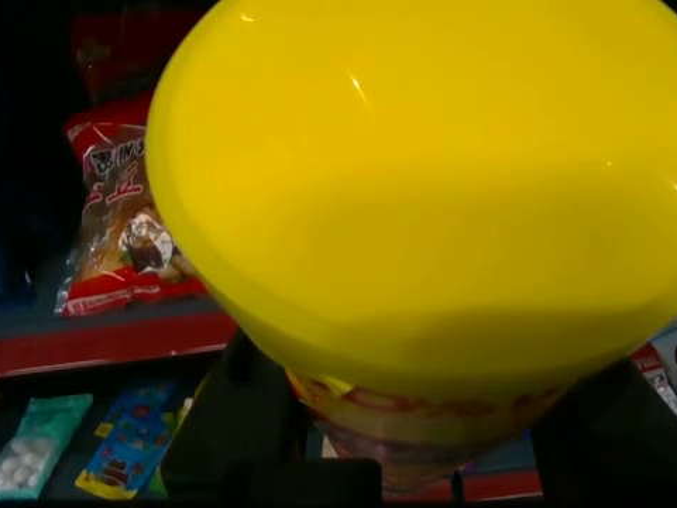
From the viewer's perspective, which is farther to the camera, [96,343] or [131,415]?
[131,415]

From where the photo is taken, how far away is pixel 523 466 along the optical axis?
0.65 meters

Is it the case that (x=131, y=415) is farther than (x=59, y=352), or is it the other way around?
(x=131, y=415)

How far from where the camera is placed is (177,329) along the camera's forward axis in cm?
47.1

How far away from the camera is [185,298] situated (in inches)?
19.02

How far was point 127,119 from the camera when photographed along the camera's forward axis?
0.56m

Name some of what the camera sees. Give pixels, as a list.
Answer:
- yellow-lidded can (453, 184)

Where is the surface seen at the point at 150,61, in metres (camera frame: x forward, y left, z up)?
(0.607, 0.236, 0.244)

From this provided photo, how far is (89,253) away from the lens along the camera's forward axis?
51.4 cm

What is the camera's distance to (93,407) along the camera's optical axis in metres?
0.96

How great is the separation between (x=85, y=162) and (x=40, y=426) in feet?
2.22

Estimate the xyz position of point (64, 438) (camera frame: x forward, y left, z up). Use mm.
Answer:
(929, 526, -357)

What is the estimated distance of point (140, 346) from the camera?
484 millimetres

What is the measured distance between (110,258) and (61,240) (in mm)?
208

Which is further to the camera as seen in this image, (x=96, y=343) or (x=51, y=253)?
(x=51, y=253)

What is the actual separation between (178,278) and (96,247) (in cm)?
10.6

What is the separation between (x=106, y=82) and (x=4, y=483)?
77.1 cm

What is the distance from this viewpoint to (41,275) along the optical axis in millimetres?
609
